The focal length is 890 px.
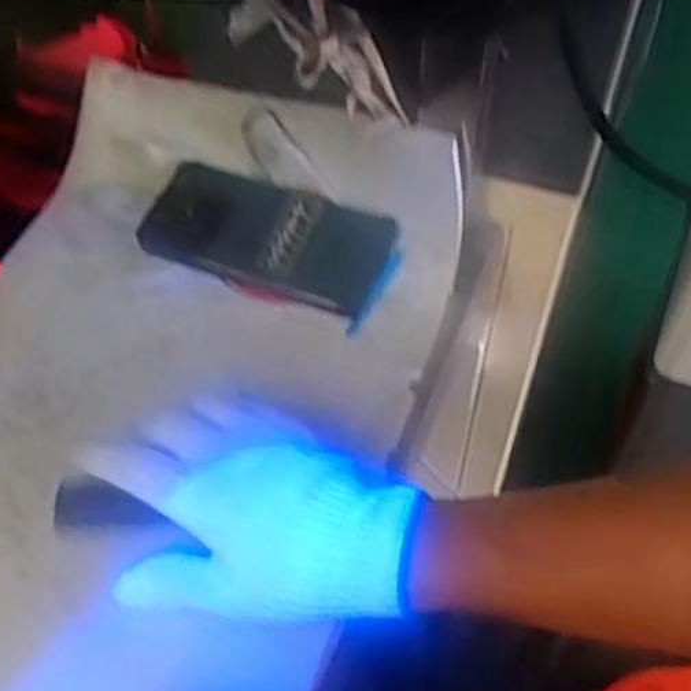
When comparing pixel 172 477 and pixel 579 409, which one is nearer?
pixel 172 477

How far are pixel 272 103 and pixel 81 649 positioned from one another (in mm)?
374

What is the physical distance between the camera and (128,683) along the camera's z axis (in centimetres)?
45.4

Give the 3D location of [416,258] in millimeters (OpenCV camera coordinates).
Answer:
(48, -59, 603)

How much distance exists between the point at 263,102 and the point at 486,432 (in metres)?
0.347

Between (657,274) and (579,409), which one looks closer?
(657,274)

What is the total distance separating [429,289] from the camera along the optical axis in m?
0.605

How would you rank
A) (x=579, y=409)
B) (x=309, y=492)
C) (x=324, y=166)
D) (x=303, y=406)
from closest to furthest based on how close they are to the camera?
(x=309, y=492), (x=303, y=406), (x=324, y=166), (x=579, y=409)

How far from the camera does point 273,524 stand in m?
0.440

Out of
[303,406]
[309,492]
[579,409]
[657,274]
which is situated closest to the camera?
[309,492]

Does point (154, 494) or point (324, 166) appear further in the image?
point (324, 166)

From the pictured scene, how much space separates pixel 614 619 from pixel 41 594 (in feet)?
0.974

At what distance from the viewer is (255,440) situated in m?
0.456

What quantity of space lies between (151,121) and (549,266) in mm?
312

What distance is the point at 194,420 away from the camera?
473 millimetres

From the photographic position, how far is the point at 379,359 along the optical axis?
1.873 ft

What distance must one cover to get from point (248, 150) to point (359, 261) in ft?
0.401

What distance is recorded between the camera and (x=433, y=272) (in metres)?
0.606

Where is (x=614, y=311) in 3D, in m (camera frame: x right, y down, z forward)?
(0.254, -0.032, 0.840)

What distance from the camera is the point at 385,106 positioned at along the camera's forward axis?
55.3 cm

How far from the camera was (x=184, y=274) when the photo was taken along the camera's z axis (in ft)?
1.954

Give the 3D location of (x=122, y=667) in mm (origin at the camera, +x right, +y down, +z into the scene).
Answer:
(-115, 166, 457)

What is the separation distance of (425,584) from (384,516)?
0.039 metres
